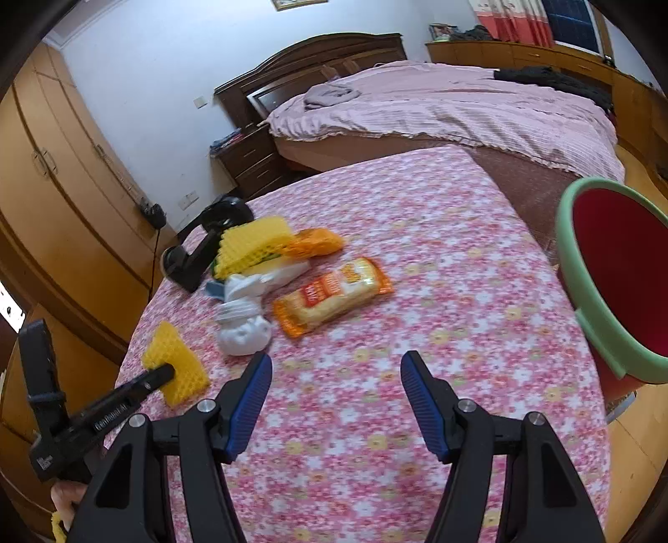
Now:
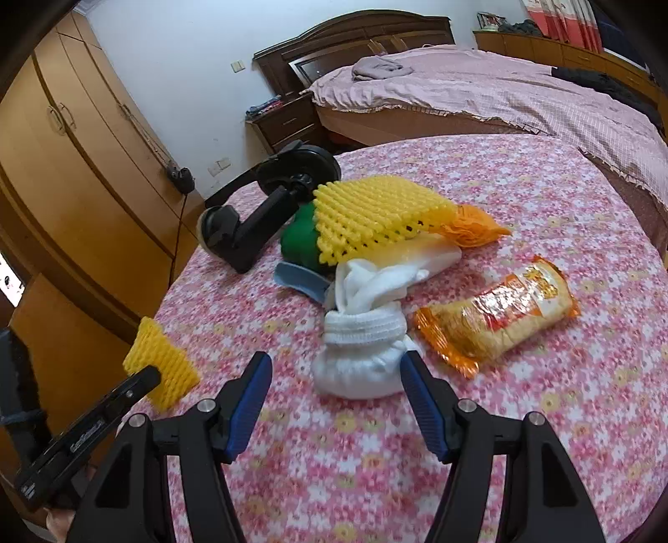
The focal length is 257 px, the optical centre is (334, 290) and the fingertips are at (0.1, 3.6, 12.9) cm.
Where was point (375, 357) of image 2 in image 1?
[238, 328]
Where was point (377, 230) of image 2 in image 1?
[242, 256]
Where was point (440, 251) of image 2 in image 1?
[289, 263]
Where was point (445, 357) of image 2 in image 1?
[285, 327]
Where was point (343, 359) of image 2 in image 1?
[225, 329]
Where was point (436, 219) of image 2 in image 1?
[278, 244]
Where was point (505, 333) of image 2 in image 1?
[316, 308]
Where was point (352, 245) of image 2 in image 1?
[232, 267]
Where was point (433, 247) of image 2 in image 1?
[286, 260]
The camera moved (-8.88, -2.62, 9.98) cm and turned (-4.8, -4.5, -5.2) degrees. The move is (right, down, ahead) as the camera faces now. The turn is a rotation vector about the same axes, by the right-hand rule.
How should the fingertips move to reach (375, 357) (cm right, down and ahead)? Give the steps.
Match in image 1: (238, 328)
Lens distortion: too large to triangulate
Estimated depth ~ 12.1 cm
Right of the camera ~ 2.0 cm
Down from the camera ~ 3.3 cm
Offset = (right, down, depth) - fingertips = (2.0, 3.3, 12.1) - (0.1, 3.6, 12.9) = (1.9, -0.3, -0.8) cm
If I closed now, would that point be between the fingertips? yes
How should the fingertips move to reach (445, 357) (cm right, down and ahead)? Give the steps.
Match in image 1: (285, 327)
Lens distortion: too large to triangulate
Estimated depth ~ 12.9 cm
Right of the camera ~ 6.1 cm
Down from the camera ~ 3.7 cm
Offset = (right, down, depth) - fingertips = (6.1, 3.7, 12.9) - (0.1, 3.6, 12.9) = (6.0, 0.1, 0.0) cm
If I closed now, would that point be between the fingertips? no
